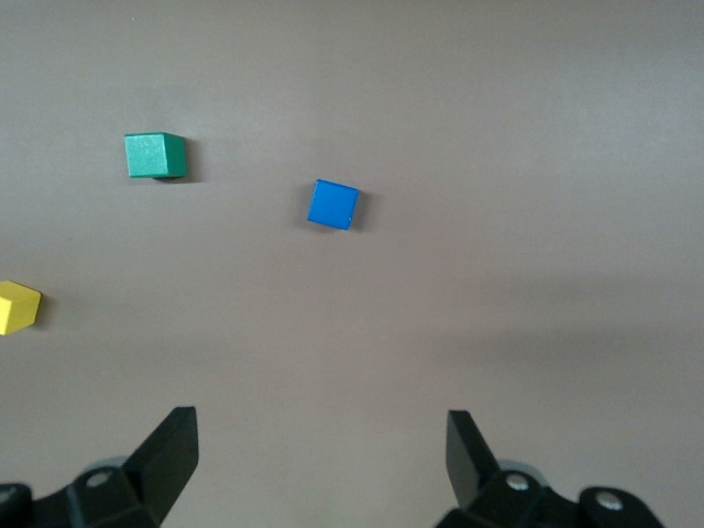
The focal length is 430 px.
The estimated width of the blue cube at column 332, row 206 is 5.2 cm.
